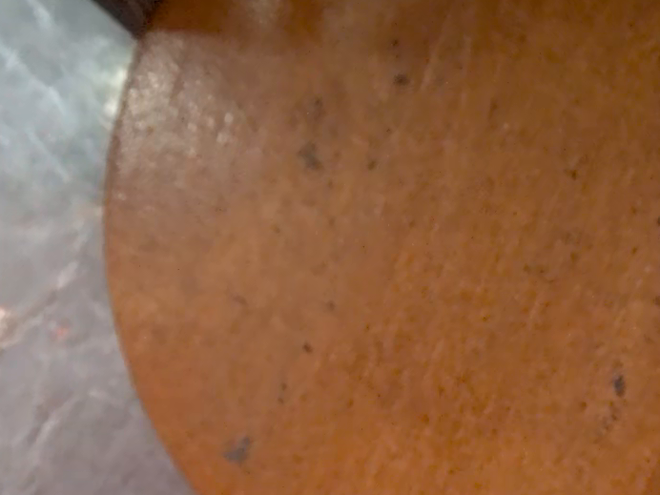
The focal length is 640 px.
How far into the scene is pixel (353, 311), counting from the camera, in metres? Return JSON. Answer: {"value_m": 0.090}
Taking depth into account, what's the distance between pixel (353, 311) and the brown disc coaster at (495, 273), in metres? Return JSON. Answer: {"value_m": 0.020}
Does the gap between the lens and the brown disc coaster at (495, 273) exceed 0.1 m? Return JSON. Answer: {"value": false}
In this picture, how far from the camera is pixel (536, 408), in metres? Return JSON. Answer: {"value_m": 0.084}
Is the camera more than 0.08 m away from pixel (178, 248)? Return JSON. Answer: {"value": true}
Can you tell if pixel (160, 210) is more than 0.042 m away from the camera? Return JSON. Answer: {"value": true}
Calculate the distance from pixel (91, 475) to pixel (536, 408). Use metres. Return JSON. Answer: {"value_m": 0.073}
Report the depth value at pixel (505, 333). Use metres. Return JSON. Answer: {"value_m": 0.085}
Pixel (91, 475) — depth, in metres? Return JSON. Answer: {"value_m": 0.113}
